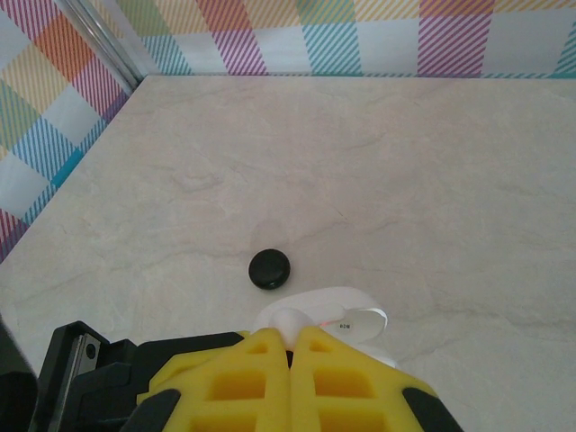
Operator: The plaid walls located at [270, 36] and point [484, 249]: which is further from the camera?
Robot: the plaid walls located at [270, 36]
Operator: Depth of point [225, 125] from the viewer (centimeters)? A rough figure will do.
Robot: 59 cm
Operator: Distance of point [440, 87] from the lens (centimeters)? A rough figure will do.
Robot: 50 cm
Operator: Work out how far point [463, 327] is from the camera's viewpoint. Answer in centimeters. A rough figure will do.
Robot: 33 cm
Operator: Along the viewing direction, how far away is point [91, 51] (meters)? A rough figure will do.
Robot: 0.71 m
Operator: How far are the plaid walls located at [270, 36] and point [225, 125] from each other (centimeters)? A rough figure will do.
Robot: 16 cm
